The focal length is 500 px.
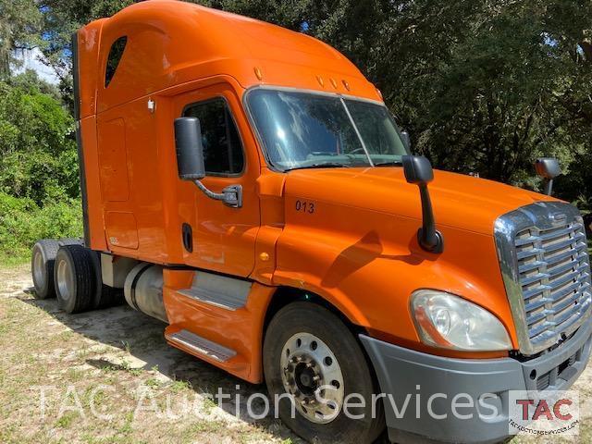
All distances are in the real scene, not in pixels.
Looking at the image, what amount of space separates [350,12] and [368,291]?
13.3 metres

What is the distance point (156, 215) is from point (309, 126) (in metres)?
1.75

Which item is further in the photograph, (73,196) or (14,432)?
(73,196)

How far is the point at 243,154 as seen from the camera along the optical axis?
379cm

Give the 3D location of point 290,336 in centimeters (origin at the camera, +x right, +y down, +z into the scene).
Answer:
(-4, 79, 346)

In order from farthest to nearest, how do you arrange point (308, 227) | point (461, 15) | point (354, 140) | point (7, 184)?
point (7, 184), point (461, 15), point (354, 140), point (308, 227)

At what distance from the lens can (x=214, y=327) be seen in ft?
13.6

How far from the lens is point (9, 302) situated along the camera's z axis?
7.29 metres

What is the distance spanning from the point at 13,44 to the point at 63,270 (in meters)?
22.9

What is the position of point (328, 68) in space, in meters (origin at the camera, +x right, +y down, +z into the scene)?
(0.30, -1.40, 4.58)

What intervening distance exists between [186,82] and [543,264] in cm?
307

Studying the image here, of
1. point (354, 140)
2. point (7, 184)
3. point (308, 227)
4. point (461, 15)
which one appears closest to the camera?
point (308, 227)

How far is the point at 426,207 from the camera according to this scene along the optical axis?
2801 millimetres

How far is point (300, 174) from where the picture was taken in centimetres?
361

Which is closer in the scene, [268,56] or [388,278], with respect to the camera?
[388,278]

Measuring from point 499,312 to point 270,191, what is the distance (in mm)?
1721

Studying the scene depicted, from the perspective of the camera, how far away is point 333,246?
3.23 metres

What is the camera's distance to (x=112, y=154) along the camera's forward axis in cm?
530

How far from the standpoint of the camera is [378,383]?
2.99 metres

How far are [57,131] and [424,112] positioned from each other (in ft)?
38.7

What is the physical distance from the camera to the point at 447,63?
505 inches

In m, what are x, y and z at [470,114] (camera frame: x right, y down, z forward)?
(5.69, -3.51, 16.31)

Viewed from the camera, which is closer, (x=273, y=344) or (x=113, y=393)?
(x=273, y=344)
